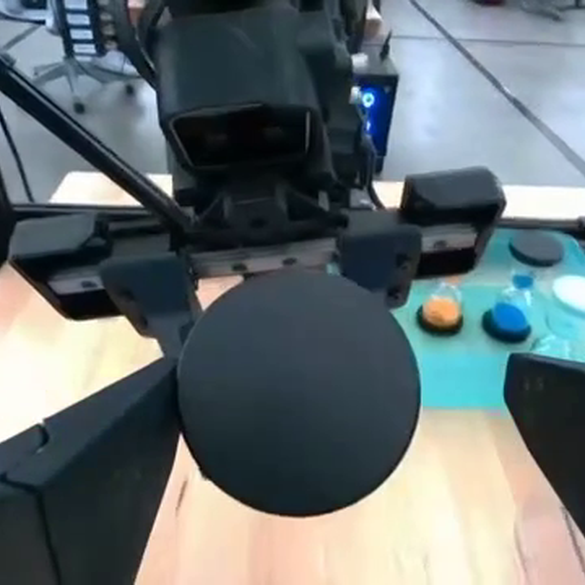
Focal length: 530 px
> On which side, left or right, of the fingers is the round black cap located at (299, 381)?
Left
